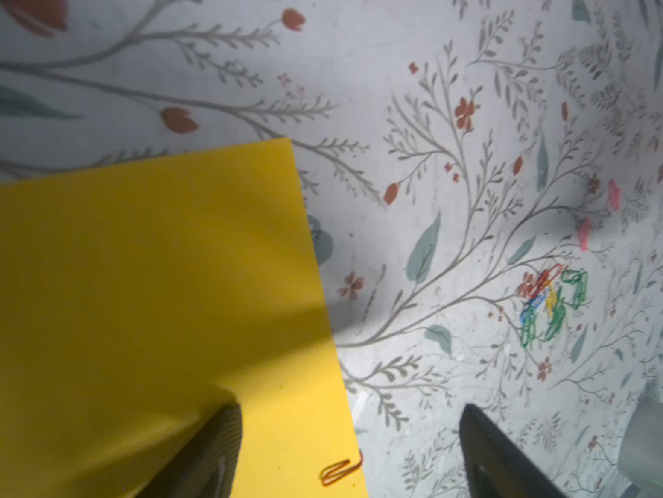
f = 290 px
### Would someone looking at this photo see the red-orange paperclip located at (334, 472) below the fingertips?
yep

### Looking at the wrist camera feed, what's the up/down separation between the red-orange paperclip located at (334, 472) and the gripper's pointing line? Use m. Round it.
down by 0.05 meters

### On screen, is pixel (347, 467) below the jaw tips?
yep

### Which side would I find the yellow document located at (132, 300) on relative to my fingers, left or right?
left

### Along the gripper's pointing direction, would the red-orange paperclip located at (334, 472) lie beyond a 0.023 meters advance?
nope

